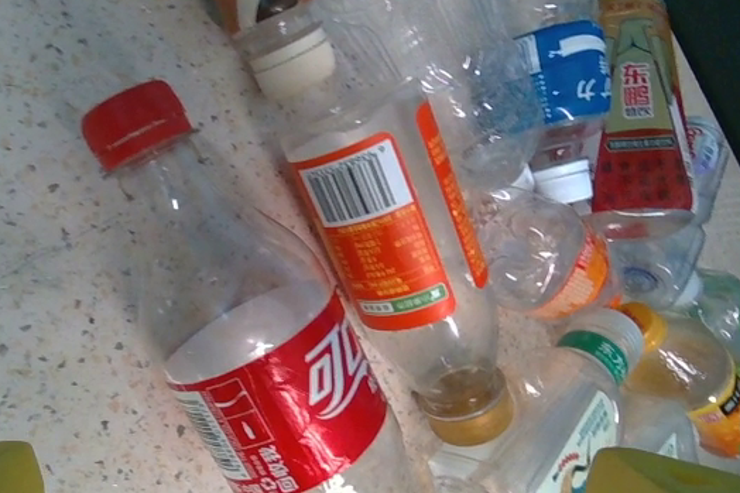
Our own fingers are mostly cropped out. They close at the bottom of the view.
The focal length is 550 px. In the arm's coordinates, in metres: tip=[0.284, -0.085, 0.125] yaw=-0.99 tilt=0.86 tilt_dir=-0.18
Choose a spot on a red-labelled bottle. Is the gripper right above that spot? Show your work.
Red-labelled bottle: pixel (277, 414)
Spot straight below the gripper: (98, 402)
Offset right in the picture ≈ 0.032 m
Offset up in the picture ≈ 0.000 m
Picture right, in the arm's axes = (cos(yaw), sin(yaw)) = (cos(-0.99), sin(-0.99)) = (0.549, -0.836)
Picture up, in the arm's axes = (-sin(yaw), cos(yaw)) = (0.836, 0.549)
Move = offset right · picture right + offset up · picture up = 0.032 · (0.549, -0.836) + 0.000 · (0.836, 0.549) = (0.018, -0.027) m
Target = tip + move = (0.284, -0.085) + (0.018, -0.027) = (0.302, -0.112) m
Distance to move = √(0.018² + (-0.027)²) = 0.032 m
Lined up (within 0.02 m)? 0.032 ≥ 0.02, so no
